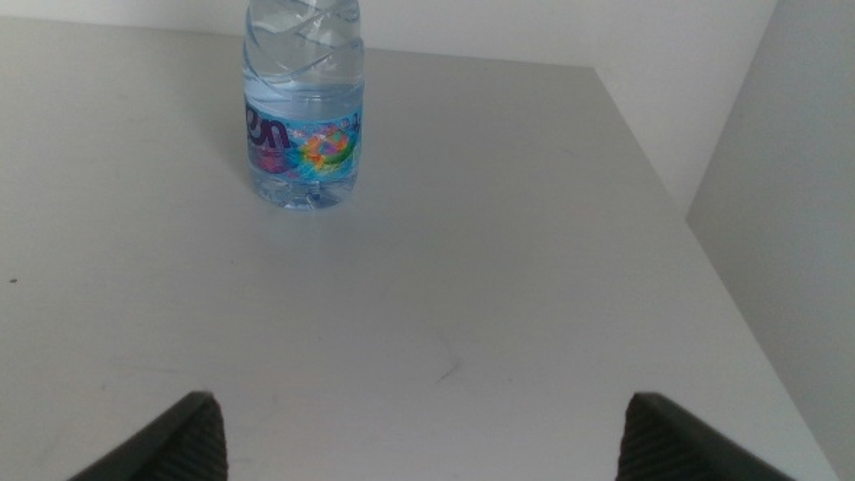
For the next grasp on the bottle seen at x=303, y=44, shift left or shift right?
Left.

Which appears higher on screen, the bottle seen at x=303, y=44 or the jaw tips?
The bottle seen at x=303, y=44.

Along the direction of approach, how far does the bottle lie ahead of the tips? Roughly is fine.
239 mm.

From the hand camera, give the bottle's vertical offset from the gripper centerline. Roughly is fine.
62 mm up.

